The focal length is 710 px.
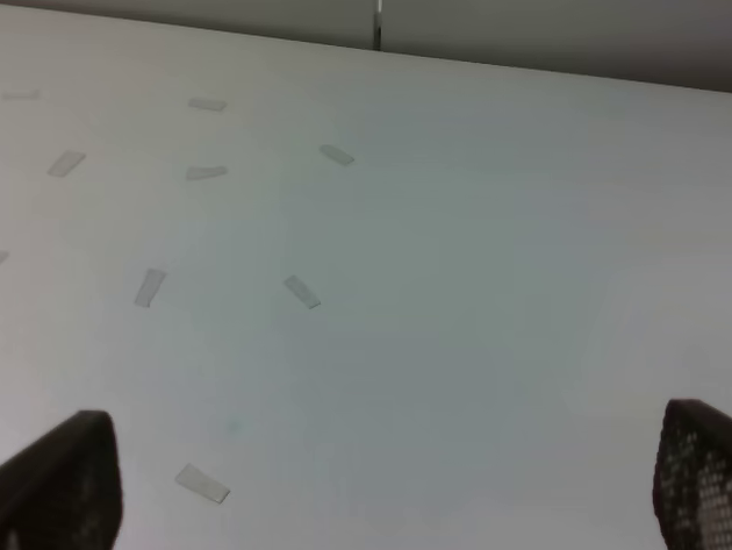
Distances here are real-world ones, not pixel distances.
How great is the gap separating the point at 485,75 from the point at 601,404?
14.79 inches

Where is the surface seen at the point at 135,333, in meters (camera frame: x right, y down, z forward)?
(-0.144, 0.036, 0.443)

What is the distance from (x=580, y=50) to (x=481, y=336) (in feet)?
1.220

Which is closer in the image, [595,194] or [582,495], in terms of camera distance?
[582,495]

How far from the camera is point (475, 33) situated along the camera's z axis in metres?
0.689

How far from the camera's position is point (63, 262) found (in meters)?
0.487

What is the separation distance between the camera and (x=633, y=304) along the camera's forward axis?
47.7 centimetres

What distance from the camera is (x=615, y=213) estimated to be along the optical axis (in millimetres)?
545

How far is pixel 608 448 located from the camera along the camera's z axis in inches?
15.54

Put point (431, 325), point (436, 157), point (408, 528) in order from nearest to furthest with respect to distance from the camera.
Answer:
point (408, 528) → point (431, 325) → point (436, 157)

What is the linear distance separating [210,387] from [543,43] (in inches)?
18.71

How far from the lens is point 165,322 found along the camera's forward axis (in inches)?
17.68

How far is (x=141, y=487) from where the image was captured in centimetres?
36.5

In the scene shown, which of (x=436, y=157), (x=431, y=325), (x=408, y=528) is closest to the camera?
(x=408, y=528)

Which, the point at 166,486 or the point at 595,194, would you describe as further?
the point at 595,194

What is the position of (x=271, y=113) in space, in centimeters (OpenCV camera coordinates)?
(-8.4, -14.3, 62.8)

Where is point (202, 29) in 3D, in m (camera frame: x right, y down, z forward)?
(-0.169, -0.254, 0.739)

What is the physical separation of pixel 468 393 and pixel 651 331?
0.135 meters

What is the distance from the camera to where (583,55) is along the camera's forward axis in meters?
0.689

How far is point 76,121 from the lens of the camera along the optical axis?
61.2 cm

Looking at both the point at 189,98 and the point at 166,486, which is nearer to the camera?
the point at 166,486

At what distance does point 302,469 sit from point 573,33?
0.500m

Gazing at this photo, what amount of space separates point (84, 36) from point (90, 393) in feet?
1.456
